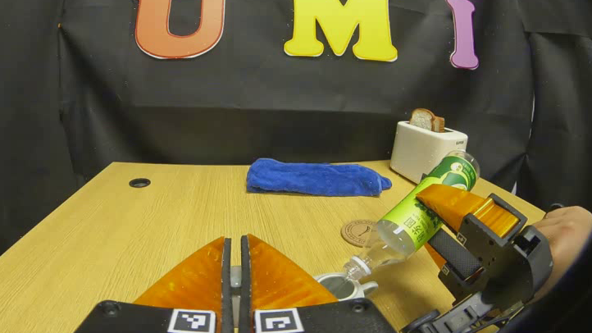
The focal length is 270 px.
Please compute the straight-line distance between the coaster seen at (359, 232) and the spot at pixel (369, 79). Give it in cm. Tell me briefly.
That's roughly 49.0 cm.
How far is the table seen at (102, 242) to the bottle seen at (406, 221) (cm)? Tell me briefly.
Just about 41.6 cm.
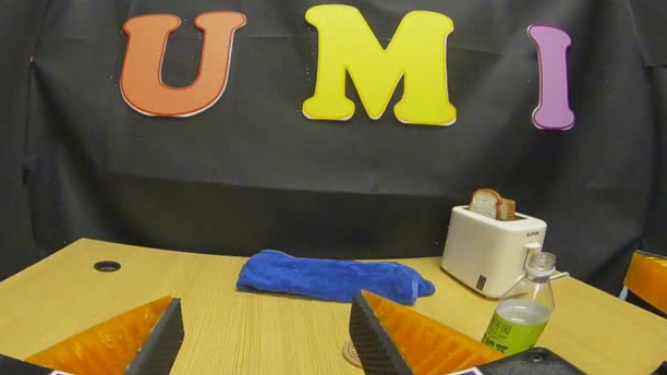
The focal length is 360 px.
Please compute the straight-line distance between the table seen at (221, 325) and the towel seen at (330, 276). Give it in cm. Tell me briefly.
That's roughly 22.7 cm.
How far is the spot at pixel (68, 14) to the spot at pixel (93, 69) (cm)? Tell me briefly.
Just about 22.0 cm.
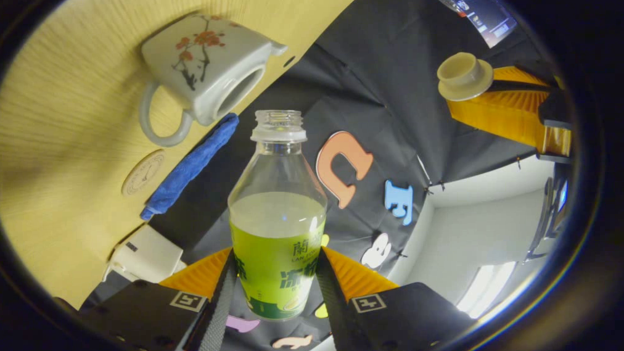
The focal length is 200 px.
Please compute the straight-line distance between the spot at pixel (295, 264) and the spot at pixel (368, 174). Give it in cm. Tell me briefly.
That's roughly 89.4 cm.
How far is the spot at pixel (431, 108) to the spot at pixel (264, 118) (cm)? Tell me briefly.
Just about 102.0 cm.
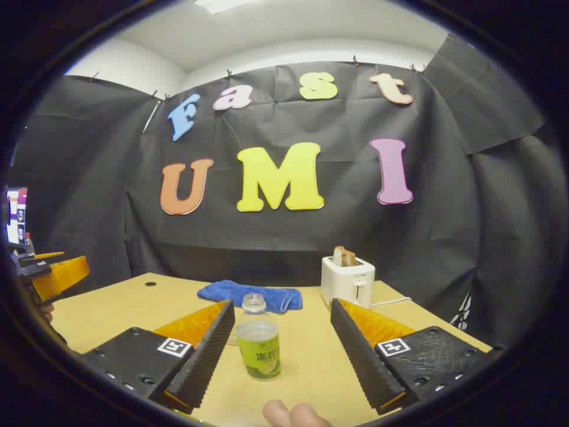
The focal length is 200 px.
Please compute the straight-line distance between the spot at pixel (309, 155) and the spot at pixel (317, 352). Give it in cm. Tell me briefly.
That's roughly 72.9 cm.
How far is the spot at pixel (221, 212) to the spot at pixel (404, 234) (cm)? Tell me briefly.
Just about 73.3 cm.
